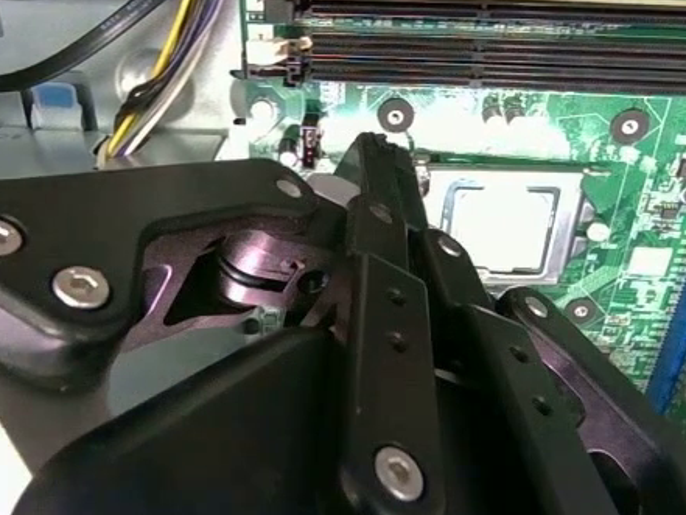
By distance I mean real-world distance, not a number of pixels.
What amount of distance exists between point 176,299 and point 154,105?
0.102m

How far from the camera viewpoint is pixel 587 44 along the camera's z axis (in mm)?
179

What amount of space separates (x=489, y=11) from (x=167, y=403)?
0.150m

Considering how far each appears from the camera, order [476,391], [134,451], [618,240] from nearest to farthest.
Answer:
[134,451] < [476,391] < [618,240]

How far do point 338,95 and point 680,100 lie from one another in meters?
0.108

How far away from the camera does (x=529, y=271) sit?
22.6 cm

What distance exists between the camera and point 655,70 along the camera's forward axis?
0.182m

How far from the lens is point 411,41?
0.598 ft

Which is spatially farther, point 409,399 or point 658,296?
point 658,296

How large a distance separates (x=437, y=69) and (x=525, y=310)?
9.5cm

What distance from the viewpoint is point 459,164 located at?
0.207m

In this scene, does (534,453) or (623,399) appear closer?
(534,453)

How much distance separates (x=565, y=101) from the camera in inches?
7.64

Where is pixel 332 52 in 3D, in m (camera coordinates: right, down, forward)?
(-0.003, -0.063, 0.185)

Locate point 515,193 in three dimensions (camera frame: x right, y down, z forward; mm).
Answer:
(58, -22, 208)

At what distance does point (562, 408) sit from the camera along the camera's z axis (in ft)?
0.287

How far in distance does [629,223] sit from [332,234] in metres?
0.141

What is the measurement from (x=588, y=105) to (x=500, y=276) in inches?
2.66

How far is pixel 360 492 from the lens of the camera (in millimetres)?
61

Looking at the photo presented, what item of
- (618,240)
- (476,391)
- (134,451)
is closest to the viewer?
(134,451)

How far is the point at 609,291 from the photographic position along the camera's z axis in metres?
0.233

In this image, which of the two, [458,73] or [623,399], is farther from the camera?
[458,73]

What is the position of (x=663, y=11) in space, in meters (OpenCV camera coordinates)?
(0.092, -0.071, 0.173)
